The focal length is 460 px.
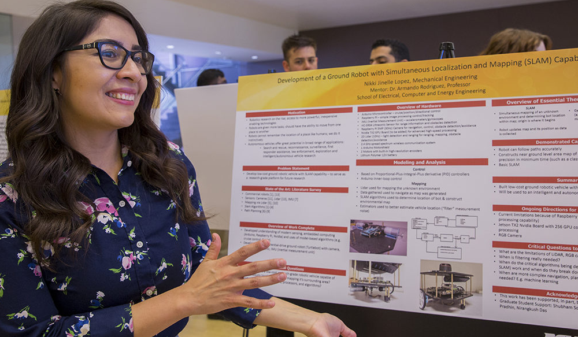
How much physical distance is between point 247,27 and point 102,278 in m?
7.92

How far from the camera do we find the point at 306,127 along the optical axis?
155 centimetres

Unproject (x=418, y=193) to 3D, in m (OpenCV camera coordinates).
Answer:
(0.39, 0.08, 1.37)

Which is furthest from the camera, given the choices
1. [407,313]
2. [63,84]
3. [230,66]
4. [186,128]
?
[230,66]

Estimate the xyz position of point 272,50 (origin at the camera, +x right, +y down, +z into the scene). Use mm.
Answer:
(-329, -2357, 9111)

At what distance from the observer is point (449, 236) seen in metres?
1.33

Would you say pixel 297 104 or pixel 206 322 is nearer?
pixel 297 104

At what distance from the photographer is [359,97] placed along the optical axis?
1.47 meters

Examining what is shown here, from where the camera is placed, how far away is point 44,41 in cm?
112

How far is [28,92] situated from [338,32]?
8727 mm

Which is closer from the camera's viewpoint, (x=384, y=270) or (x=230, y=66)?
(x=384, y=270)

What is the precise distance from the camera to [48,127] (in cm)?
111

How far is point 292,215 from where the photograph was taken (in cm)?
152

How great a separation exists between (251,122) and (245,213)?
32 cm

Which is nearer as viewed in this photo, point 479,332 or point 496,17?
point 479,332

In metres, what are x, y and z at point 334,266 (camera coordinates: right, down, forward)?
(0.15, 0.31, 1.45)

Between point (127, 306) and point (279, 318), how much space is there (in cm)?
43

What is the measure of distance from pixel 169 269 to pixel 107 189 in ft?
0.86

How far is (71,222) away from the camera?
41.2 inches

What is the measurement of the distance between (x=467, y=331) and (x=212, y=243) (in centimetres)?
77

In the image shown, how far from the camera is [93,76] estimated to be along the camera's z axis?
1.12 meters

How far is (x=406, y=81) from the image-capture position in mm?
1415

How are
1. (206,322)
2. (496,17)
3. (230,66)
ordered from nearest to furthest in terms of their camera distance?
(206,322)
(496,17)
(230,66)
